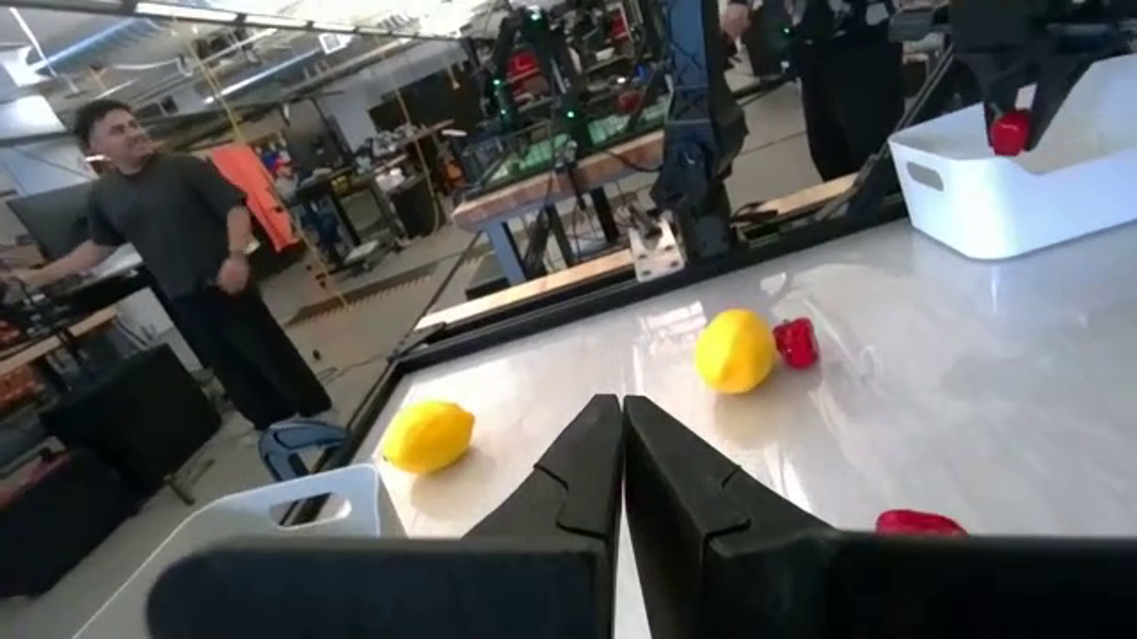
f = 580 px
**What's the range from the camera to the white basket seen at (x=1001, y=206)?**
0.388 meters

**How wide does the yellow fruit seen at (x=429, y=433) measure?**
0.063 meters

**Determine the distance from the yellow fruit seen at (x=429, y=433) to the white basket seen at (x=1001, y=206).**
0.430 meters

